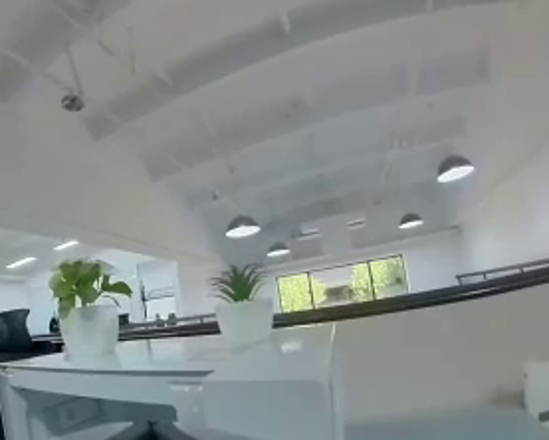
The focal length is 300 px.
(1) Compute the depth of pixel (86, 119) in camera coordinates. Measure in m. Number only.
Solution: 3.29
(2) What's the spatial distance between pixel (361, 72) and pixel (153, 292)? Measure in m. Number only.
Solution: 4.75
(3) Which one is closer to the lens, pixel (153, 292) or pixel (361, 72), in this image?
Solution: pixel (361, 72)
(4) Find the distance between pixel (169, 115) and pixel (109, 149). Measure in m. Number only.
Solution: 1.08
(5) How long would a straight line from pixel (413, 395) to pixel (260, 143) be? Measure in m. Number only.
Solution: 4.14
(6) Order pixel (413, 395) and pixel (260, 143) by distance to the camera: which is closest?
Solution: pixel (413, 395)
